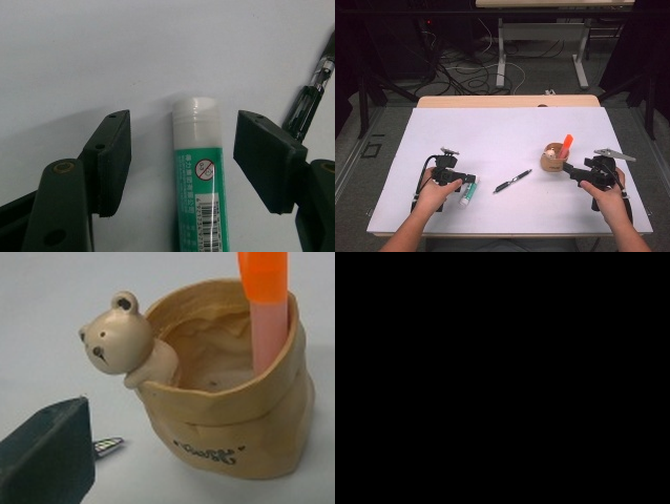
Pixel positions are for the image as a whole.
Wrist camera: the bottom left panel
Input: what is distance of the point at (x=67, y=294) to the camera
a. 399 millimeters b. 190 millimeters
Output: a. 399 millimeters
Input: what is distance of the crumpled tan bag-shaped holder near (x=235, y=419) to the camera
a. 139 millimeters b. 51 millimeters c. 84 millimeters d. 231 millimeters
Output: a. 139 millimeters
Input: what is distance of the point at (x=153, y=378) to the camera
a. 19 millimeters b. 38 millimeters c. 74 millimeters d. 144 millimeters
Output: d. 144 millimeters
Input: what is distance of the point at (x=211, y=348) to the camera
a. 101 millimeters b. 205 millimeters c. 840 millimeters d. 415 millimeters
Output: b. 205 millimeters
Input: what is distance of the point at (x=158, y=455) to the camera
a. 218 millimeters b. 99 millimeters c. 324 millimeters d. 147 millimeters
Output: a. 218 millimeters
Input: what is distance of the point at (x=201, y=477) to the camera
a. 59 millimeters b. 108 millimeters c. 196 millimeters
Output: c. 196 millimeters
